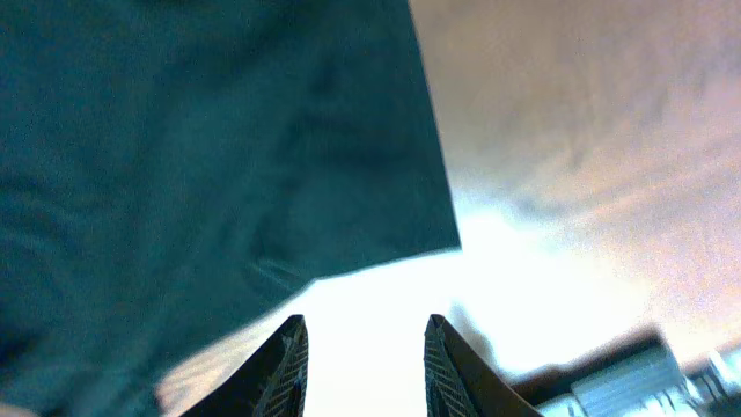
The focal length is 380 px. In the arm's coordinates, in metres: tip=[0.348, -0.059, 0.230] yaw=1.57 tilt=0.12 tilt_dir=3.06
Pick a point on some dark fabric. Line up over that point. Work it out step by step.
Dark fabric: at (222, 174)
Going straight down, the gripper lands at: (366, 162)
Error right in the image: about -0.127 m
Error up in the image: about -0.010 m
Image right, in the arm's axes = (cos(yaw), sin(yaw)) = (cos(1.57), sin(1.57)) = (0.001, 1.000)
Image up, in the arm's axes = (-sin(yaw), cos(yaw)) = (-1.000, 0.001)
Move = error right * image right + error up * image up = -0.127 * (0.001, 1.000) + (-0.010) * (-1.000, 0.001) = (0.010, -0.127) m
New position = tip + move = (0.348, -0.059) + (0.010, -0.127) = (0.358, -0.186) m
Distance to move = sqrt(0.010^2 + (-0.127)^2) = 0.127 m
Lined up before moving (within 0.02 m)? 0.127 >= 0.02, so no
